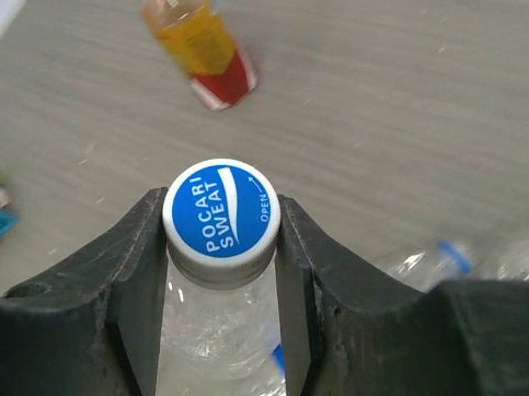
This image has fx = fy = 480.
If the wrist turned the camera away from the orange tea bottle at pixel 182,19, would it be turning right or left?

right

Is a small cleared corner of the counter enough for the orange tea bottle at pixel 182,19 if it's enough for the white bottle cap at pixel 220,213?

no

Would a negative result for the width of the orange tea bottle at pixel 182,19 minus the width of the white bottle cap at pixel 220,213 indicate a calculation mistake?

yes

